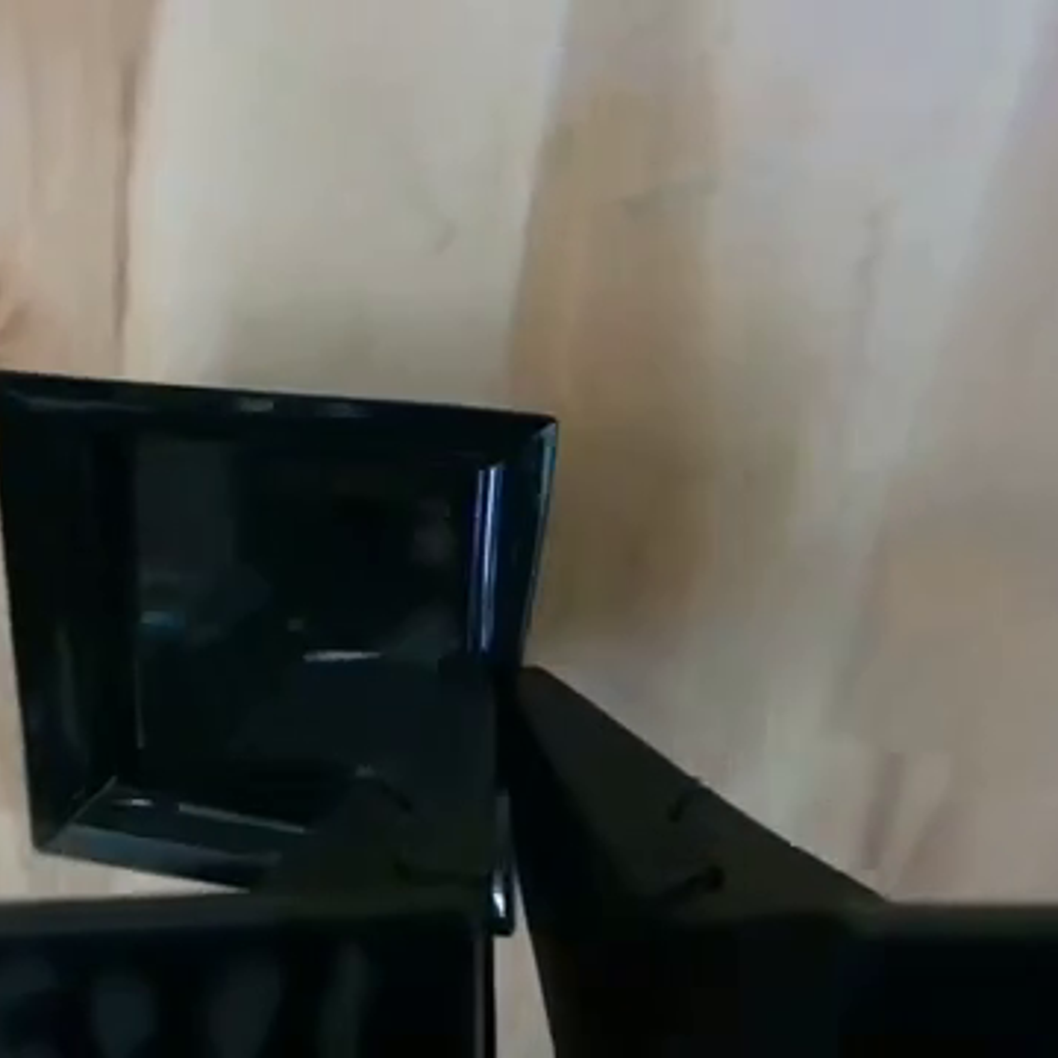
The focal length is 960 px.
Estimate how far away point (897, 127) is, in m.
0.11
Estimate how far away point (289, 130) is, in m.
0.12
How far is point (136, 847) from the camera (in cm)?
12.5
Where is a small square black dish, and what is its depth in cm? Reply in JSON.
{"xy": [274, 545], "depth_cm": 11.8}
